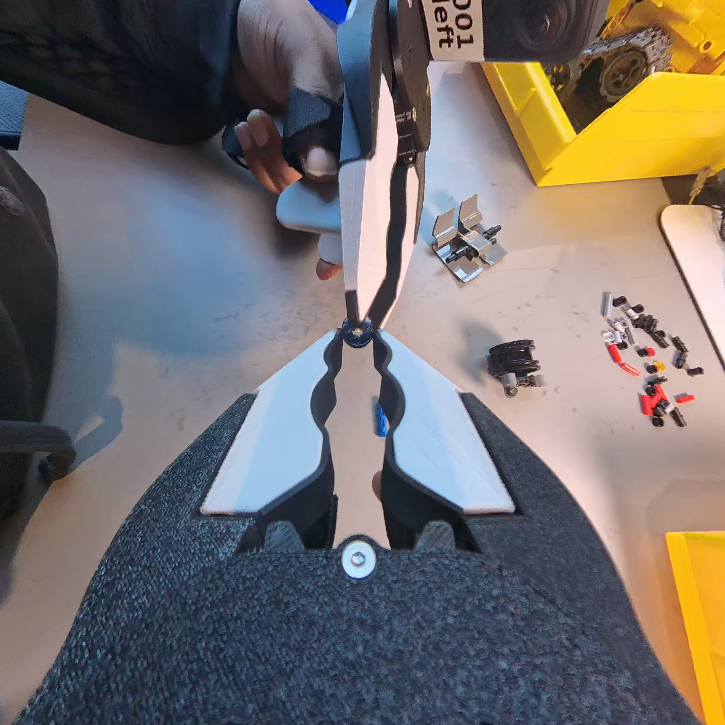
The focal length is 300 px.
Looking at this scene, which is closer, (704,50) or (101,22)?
(101,22)

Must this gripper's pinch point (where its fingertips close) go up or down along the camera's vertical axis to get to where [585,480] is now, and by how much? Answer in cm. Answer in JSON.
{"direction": "down", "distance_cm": 10.0}

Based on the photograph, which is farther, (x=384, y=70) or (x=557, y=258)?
(x=557, y=258)

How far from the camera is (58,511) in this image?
158 millimetres

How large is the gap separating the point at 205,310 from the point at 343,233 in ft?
0.397

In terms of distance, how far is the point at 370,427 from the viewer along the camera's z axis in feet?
0.662

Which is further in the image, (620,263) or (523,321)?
(620,263)

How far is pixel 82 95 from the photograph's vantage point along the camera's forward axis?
0.210 m

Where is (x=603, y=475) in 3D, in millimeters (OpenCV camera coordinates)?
(179, 84, 226)

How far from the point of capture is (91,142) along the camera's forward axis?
216 millimetres

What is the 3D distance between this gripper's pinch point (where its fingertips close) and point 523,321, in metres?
0.165

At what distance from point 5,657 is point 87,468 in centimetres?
8.3

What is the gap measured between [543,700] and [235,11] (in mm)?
291

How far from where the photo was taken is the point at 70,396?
17.3 centimetres

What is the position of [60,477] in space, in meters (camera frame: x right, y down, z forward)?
(-0.158, 0.060, 0.160)

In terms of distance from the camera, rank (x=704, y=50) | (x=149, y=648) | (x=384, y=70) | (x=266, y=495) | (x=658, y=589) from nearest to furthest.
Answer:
(x=149, y=648) < (x=266, y=495) < (x=384, y=70) < (x=658, y=589) < (x=704, y=50)

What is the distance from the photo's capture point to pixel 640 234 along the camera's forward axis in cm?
30.6

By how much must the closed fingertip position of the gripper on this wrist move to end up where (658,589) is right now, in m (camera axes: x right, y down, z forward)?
(0.205, 0.172, 0.058)

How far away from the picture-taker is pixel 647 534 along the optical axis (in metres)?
0.220

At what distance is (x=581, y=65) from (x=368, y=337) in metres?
0.374

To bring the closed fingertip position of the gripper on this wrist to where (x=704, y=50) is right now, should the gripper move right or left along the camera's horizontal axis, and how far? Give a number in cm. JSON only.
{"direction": "right", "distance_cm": 26.8}

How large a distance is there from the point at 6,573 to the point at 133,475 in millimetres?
64

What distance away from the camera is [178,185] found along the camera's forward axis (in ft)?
0.725

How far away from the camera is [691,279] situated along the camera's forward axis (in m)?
0.296

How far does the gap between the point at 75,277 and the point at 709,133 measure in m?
0.522

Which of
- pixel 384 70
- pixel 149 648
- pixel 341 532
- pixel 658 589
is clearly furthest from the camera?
pixel 658 589

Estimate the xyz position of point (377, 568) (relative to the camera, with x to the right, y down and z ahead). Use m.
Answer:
(0.002, 0.035, 0.051)
